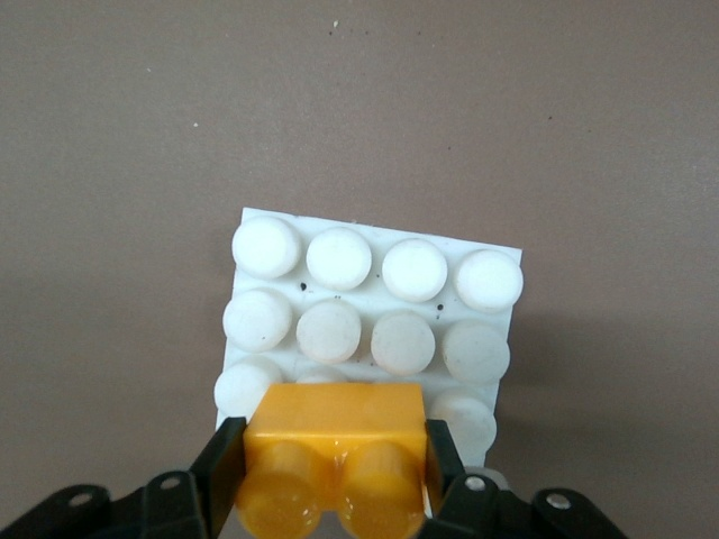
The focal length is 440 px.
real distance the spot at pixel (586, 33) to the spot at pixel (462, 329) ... 14.2 cm
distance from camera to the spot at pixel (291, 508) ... 12.6 cm
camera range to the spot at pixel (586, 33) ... 19.0 cm
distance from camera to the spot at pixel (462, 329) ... 18.4 cm
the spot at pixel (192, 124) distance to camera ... 20.0 cm
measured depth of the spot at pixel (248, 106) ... 19.9 cm
